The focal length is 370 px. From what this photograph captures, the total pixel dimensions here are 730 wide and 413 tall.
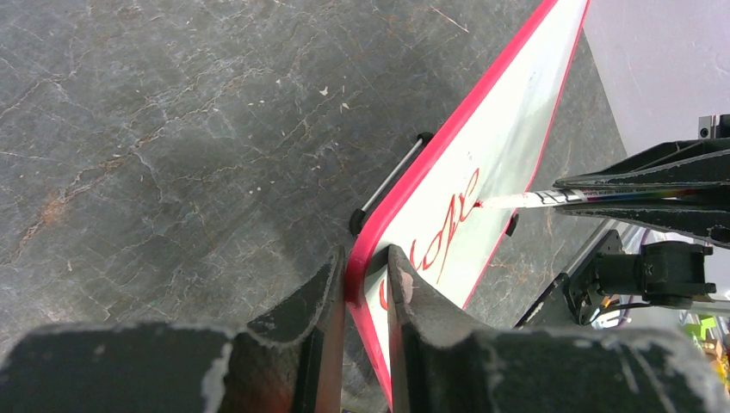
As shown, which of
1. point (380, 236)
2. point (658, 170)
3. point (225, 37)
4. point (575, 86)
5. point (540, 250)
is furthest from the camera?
point (575, 86)

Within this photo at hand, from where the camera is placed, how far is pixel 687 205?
0.666ft

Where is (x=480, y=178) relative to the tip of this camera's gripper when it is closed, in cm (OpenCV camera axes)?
(7.0, -3.7, 8.0)

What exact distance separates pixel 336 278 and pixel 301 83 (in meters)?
0.282

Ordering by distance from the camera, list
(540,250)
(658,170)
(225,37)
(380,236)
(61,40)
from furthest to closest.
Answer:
1. (540,250)
2. (225,37)
3. (61,40)
4. (658,170)
5. (380,236)

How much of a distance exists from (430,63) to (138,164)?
0.334 meters

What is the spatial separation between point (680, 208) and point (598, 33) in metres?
0.664

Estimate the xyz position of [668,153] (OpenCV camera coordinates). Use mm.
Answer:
(188, -34, 233)

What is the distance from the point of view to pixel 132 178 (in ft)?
0.862

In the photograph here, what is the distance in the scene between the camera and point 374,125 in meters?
0.389

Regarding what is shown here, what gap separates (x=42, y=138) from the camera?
0.782 ft

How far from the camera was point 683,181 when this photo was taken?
0.193 m

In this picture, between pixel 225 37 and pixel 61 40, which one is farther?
pixel 225 37

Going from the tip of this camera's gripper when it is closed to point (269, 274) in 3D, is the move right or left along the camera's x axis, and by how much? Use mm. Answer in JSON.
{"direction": "left", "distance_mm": 82}

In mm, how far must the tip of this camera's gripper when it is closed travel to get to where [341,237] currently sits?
204

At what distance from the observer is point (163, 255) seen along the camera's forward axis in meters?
0.268

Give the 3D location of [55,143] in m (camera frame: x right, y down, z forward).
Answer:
(-0.207, -0.042, 0.242)

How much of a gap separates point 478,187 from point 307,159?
0.168 meters

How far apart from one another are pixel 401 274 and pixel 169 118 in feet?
0.827

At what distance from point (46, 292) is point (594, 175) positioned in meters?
0.350

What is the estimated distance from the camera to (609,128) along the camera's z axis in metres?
0.705

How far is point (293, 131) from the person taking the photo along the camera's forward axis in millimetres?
337

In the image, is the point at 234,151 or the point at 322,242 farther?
the point at 322,242

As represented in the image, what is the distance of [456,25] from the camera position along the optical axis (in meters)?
0.484

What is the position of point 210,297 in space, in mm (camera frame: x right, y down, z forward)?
(-122, 68, 282)

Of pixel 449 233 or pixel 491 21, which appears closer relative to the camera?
pixel 449 233

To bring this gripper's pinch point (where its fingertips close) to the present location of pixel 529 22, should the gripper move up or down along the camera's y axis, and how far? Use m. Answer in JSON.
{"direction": "up", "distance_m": 0.122}
